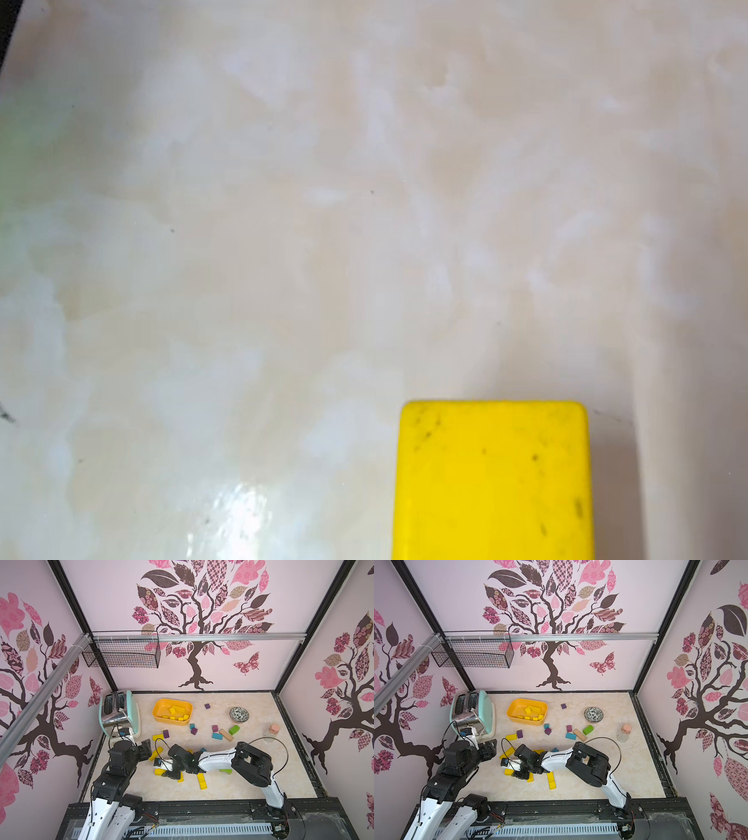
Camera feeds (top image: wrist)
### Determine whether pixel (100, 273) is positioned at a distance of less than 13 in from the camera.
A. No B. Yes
B

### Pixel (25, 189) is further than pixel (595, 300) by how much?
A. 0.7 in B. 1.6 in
B

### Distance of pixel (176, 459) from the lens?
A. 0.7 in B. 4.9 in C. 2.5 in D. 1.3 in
B

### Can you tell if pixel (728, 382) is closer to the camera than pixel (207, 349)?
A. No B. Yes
B

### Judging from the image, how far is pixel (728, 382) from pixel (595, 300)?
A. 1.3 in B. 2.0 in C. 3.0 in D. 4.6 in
A

